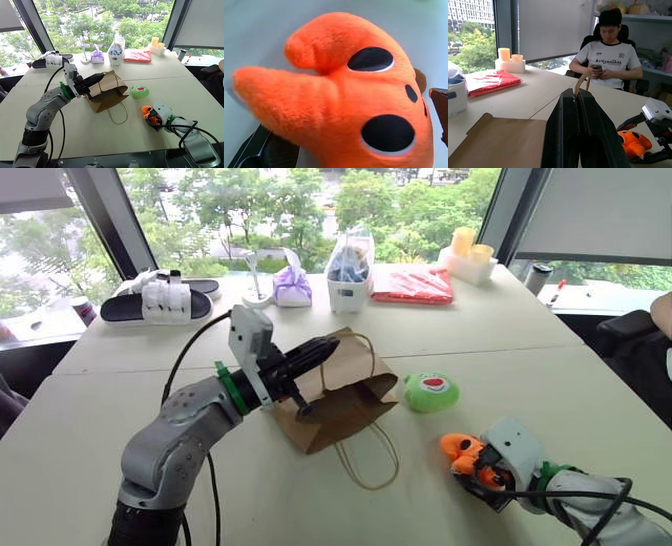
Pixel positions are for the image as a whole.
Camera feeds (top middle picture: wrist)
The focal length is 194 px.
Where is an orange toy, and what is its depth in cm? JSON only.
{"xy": [356, 107], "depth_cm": 6.5}
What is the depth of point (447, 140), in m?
0.086
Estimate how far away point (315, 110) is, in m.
0.064
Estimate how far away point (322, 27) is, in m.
0.087
